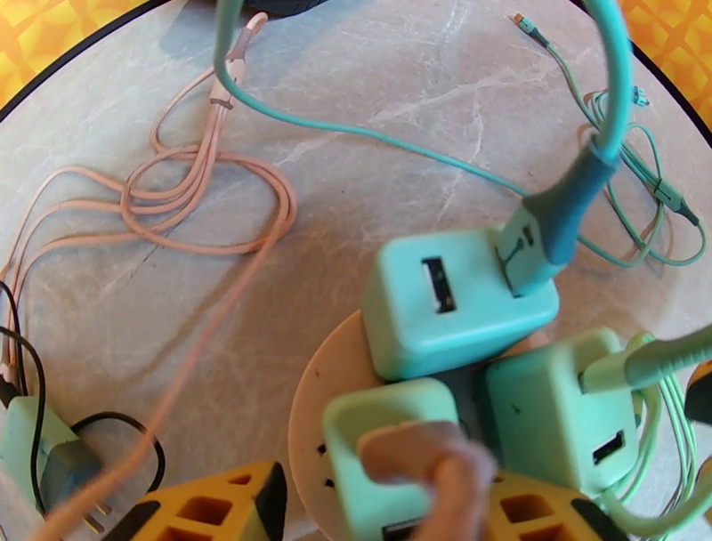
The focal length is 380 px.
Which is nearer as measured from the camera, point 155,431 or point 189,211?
point 155,431

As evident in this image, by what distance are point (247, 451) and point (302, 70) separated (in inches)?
7.69

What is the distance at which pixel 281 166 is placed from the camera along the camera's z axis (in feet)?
0.542

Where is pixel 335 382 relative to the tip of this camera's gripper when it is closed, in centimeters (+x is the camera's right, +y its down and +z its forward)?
(-0.9, -2.3, 0.7)

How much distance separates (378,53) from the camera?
7.74 inches

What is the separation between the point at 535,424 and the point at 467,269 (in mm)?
41

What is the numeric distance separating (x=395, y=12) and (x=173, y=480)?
12.25 inches

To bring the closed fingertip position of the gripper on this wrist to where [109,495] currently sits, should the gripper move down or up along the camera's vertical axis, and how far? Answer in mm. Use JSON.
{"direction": "down", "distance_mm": 43}

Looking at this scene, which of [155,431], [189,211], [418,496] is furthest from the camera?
[189,211]

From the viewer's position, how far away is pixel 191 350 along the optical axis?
137mm

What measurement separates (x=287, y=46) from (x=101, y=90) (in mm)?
133

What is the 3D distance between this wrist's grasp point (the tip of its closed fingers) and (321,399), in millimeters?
23

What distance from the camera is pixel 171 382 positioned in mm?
132

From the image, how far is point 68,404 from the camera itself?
122mm

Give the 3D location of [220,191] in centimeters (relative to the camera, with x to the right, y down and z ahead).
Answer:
(-6.4, -4.3, 15.9)

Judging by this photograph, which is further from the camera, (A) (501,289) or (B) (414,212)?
(B) (414,212)

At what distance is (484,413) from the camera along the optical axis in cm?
9.6

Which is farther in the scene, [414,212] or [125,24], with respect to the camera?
[125,24]

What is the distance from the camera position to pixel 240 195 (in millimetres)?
159

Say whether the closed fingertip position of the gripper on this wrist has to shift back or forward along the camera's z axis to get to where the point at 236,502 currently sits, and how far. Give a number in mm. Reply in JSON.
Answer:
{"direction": "back", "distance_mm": 24}

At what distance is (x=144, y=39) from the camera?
0.195 m

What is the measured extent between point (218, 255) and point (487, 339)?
117 millimetres

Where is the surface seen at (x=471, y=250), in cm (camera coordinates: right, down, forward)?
(2.3, -0.7, 7.6)

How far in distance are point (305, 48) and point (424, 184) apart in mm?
120

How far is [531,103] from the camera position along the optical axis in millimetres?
197

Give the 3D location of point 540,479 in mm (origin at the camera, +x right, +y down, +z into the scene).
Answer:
(45, 48, 75)

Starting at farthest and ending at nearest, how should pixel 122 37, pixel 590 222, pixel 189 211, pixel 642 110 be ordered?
pixel 642 110, pixel 122 37, pixel 590 222, pixel 189 211
